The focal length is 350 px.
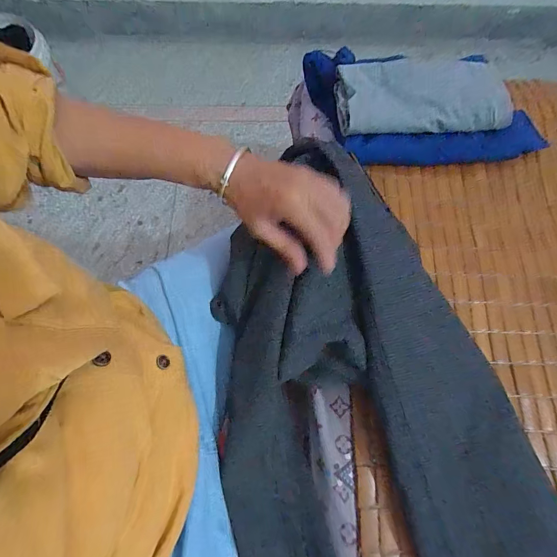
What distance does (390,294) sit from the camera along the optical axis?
38.7cm

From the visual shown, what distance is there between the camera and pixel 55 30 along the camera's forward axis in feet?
4.225

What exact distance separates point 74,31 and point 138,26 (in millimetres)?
241

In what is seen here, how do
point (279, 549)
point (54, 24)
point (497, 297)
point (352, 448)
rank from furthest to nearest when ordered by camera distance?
point (54, 24)
point (497, 297)
point (352, 448)
point (279, 549)

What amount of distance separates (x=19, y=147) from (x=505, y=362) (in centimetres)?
58.5

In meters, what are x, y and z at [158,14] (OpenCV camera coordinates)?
(-0.432, -0.949, 1.258)

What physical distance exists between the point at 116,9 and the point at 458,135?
1.305 meters

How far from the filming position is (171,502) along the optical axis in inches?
11.39

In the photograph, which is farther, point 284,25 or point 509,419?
point 284,25

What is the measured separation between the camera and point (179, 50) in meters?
1.376

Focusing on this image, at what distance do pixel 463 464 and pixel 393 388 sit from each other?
0.105 metres

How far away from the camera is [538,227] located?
21.15 inches

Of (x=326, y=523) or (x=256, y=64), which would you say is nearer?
(x=326, y=523)

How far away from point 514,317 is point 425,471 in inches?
9.90

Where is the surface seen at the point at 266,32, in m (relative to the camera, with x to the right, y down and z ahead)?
(-0.047, -0.963, 1.372)

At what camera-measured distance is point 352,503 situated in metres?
0.394

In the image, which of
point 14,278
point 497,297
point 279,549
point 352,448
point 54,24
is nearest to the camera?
point 14,278

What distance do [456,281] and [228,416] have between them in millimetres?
371

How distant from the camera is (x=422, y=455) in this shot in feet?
1.291

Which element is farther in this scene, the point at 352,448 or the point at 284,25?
the point at 284,25

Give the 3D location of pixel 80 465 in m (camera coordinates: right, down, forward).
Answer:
(-0.120, 0.113, 0.212)

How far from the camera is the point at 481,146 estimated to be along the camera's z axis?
560 millimetres

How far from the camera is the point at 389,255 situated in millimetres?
389
